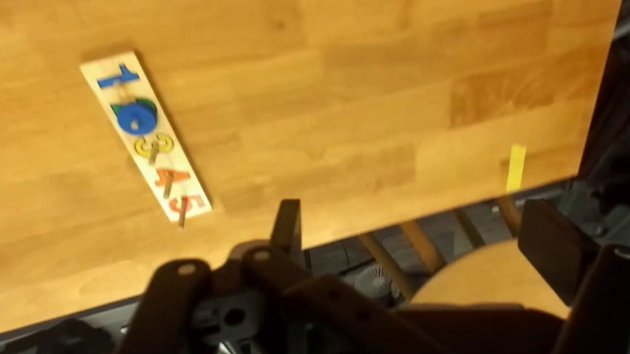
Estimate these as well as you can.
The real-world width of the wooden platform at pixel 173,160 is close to 59mm.
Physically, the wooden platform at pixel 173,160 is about 213mm in length.
